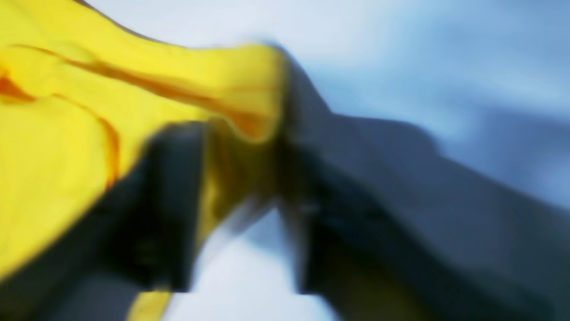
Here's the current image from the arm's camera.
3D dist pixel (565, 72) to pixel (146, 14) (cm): 13.5
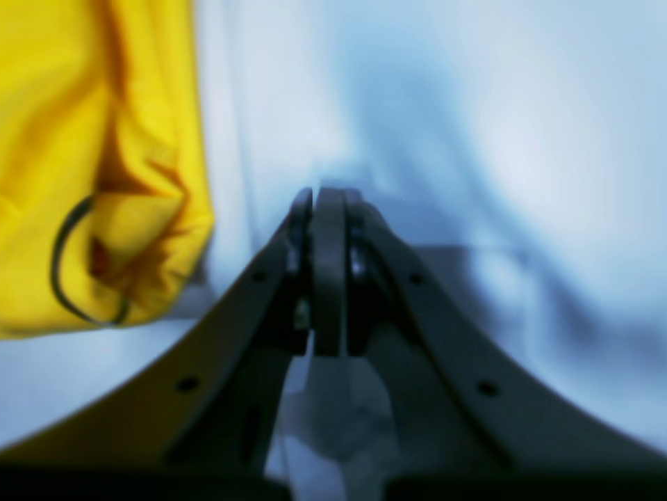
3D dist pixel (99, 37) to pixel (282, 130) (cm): 7.5
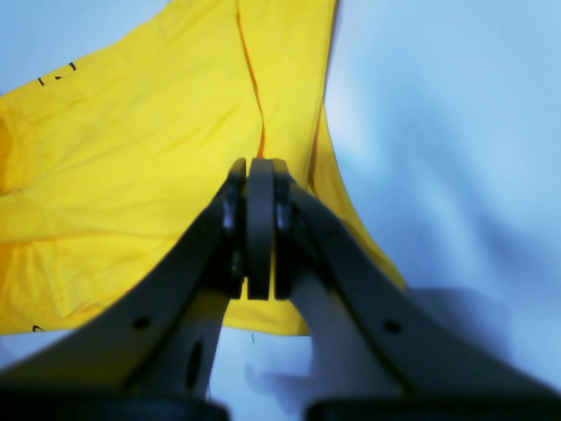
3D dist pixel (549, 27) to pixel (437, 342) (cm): 18.8
